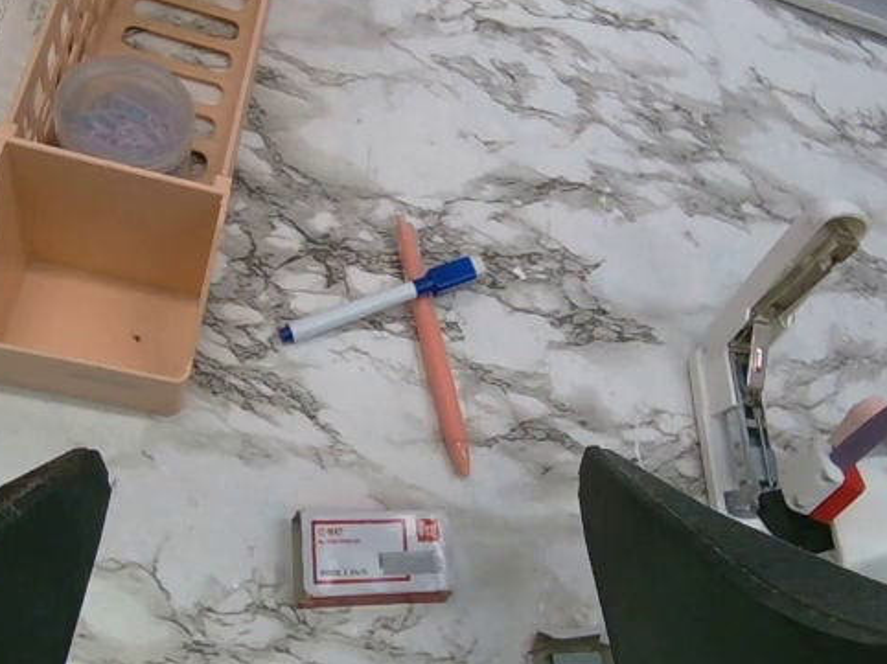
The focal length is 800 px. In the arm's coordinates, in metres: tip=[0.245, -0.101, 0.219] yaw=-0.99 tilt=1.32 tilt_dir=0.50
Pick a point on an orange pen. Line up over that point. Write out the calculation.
Orange pen: pixel (431, 348)
Spot straight below the gripper: (210, 616)
Gap right in the image ≈ 0.097 m
Gap up in the image ≈ 0.130 m
Image right, in the arm's axes = (cos(yaw), sin(yaw)) = (cos(-0.99), sin(-0.99)) = (0.549, -0.836)
Image up, in the arm's axes = (-sin(yaw), cos(yaw)) = (0.836, 0.549)
Move = gap right × image right + gap up × image up = 0.097 × (0.549, -0.836) + 0.130 × (0.836, 0.549) = (0.162, -0.010) m
New position = tip + move = (0.245, -0.101) + (0.162, -0.010) = (0.407, -0.111) m
Distance to move = √(0.162² + (-0.010)²) = 0.162 m
Lined up before the move (within 0.02 m)? 0.162 ≥ 0.02, so no
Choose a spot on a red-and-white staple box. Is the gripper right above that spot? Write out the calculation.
Red-and-white staple box: pixel (372, 556)
Spot straight below the gripper: (210, 616)
Gap right in the image ≈ 0.065 m
Gap up in the image ≈ 0.024 m
Image right, in the arm's axes = (cos(yaw), sin(yaw)) = (cos(-0.99), sin(-0.99)) = (0.549, -0.836)
Image up, in the arm's axes = (-sin(yaw), cos(yaw)) = (0.836, 0.549)
Move = gap right × image right + gap up × image up = 0.065 × (0.549, -0.836) + 0.024 × (0.836, 0.549) = (0.056, -0.041) m
New position = tip + move = (0.245, -0.101) + (0.056, -0.041) = (0.301, -0.142) m
Distance to move = √(0.056² + (-0.041)²) = 0.069 m
Lined up (within 0.02 m)? 0.069 ≥ 0.02, so no
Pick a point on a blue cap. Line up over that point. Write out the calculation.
Blue cap: pixel (451, 276)
Spot straight below the gripper: (210, 616)
Gap right in the image ≈ 0.104 m
Gap up in the image ≈ 0.164 m
Image right, in the arm's axes = (cos(yaw), sin(yaw)) = (cos(-0.99), sin(-0.99)) = (0.549, -0.836)
Image up, in the arm's axes = (-sin(yaw), cos(yaw)) = (0.836, 0.549)
Move = gap right × image right + gap up × image up = 0.104 × (0.549, -0.836) + 0.164 × (0.836, 0.549) = (0.194, 0.003) m
New position = tip + move = (0.245, -0.101) + (0.194, 0.003) = (0.439, -0.098) m
Distance to move = √(0.194² + 0.003²) = 0.194 m
Lined up before the move (within 0.02 m)? 0.194 ≥ 0.02, so no
